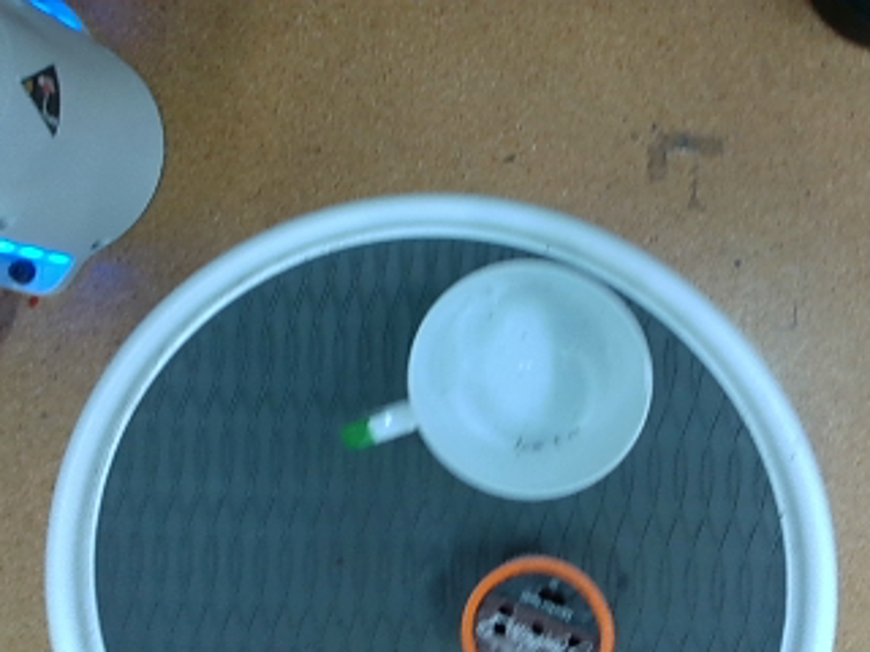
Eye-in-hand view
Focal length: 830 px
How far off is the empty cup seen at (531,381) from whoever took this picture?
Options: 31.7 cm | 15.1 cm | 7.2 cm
31.7 cm
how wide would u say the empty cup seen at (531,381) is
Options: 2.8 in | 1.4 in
2.8 in
